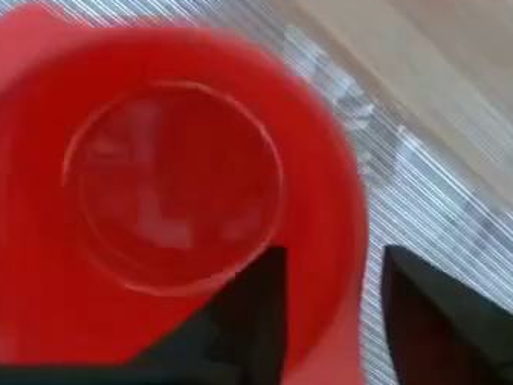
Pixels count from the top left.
wrist-cam gripper alignment to the red cup at 139,203 - 52 mm left, 2 mm up
the red cup at 139,203 offset from the fingertips along pointing direction - 31 mm
